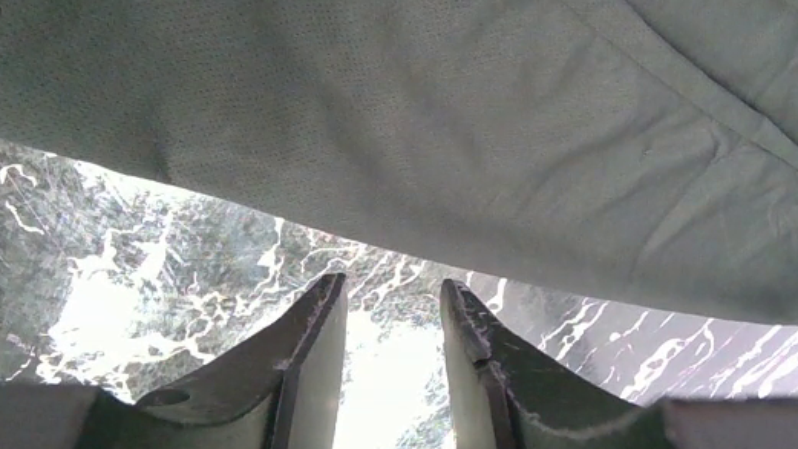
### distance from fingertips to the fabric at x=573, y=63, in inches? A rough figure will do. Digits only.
4

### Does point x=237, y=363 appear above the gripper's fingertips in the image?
no

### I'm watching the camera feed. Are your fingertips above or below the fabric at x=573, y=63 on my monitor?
below

